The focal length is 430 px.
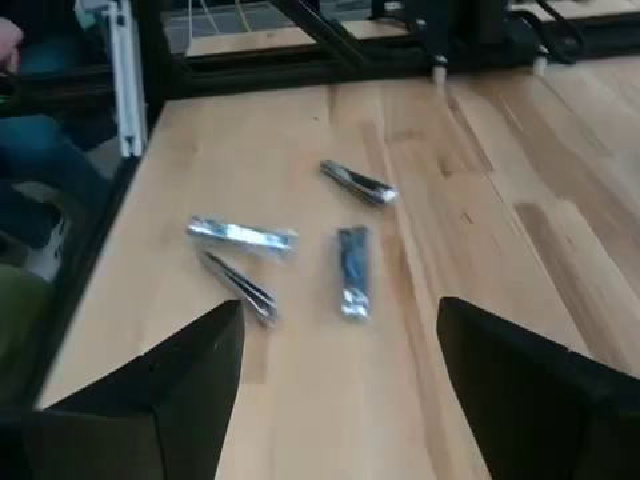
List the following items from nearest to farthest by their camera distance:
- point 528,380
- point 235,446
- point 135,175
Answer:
point 528,380 → point 235,446 → point 135,175

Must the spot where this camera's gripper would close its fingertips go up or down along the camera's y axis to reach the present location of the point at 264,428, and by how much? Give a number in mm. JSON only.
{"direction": "down", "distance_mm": 81}

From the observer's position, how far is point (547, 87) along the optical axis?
447mm

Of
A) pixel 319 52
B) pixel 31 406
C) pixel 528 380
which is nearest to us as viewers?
pixel 528 380

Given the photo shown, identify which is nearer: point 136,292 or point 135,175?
point 136,292

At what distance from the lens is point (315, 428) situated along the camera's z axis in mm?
224

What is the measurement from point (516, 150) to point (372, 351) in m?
0.236

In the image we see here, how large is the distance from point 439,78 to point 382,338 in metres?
0.322

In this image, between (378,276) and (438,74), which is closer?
(378,276)

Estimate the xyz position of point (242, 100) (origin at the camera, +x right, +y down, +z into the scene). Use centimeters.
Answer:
(-8.7, -15.5, 47.8)

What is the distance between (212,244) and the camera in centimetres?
32.2

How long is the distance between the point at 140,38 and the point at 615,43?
51.1 centimetres

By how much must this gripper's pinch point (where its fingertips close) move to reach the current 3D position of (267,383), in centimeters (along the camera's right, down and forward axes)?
(-3.7, 6.3, 13.4)

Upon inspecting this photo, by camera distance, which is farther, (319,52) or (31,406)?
(319,52)

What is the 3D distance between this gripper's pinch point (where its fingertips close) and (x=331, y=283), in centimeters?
18.1

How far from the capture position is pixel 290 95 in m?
0.477

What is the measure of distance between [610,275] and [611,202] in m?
0.075

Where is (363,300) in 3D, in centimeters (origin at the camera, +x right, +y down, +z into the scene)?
(2.6, 3.7, 26.7)

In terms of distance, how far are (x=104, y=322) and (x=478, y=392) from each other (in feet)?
0.858

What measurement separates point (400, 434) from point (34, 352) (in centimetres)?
22.7

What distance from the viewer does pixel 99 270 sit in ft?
1.030

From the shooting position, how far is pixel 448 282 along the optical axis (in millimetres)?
285

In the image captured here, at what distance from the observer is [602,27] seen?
504mm

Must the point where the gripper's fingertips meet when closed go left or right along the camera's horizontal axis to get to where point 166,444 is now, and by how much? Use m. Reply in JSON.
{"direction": "left", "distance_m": 0.029}

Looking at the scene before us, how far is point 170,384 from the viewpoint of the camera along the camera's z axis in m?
0.063

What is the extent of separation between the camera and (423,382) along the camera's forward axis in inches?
9.40

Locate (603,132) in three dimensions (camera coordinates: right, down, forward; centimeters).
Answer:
(25.1, -9.5, 38.7)
